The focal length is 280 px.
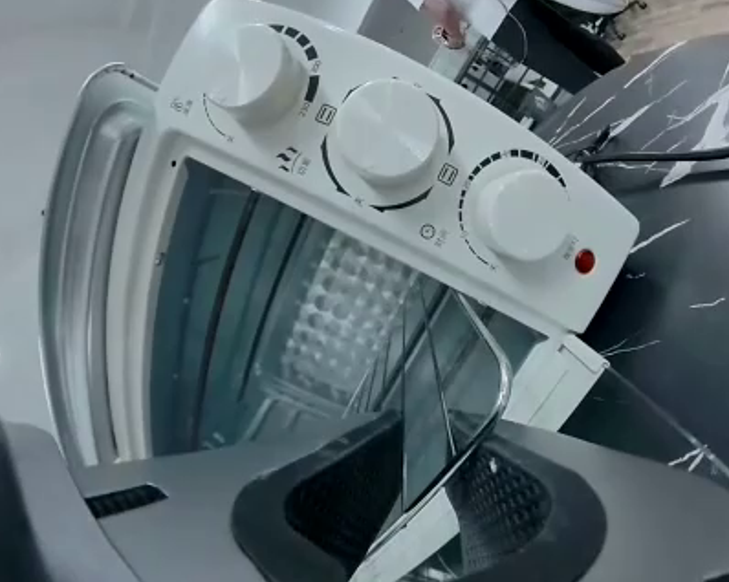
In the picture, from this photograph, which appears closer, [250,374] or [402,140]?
[402,140]

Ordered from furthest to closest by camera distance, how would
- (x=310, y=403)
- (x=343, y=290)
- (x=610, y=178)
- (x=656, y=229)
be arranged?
(x=310, y=403)
(x=343, y=290)
(x=610, y=178)
(x=656, y=229)

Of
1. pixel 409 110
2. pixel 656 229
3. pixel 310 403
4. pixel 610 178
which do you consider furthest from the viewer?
pixel 310 403

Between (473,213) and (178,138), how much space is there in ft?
0.447

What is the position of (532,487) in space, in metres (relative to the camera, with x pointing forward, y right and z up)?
(0.056, 0.041, -0.053)

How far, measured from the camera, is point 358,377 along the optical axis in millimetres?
417

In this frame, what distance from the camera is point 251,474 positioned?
0.064 meters

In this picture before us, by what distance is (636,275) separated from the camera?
111 millimetres

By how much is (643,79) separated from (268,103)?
0.313 m

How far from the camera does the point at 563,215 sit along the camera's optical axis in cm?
8.4

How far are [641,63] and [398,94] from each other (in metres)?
0.303

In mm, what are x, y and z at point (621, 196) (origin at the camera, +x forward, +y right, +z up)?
(139, 182, 68)

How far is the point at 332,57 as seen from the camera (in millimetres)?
92

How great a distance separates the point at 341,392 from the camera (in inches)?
16.82

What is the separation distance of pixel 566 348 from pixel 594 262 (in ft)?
0.151

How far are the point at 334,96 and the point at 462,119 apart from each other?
5.2 centimetres

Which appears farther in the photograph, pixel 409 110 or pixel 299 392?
pixel 299 392

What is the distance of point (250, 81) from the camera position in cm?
8.4

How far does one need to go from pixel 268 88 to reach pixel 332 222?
0.187 feet

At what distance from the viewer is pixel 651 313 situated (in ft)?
0.310

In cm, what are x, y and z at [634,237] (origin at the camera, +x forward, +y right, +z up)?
(9.6, 13.3, 2.7)

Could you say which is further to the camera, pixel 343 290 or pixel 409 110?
pixel 343 290

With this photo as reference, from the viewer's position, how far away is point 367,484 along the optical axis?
88mm
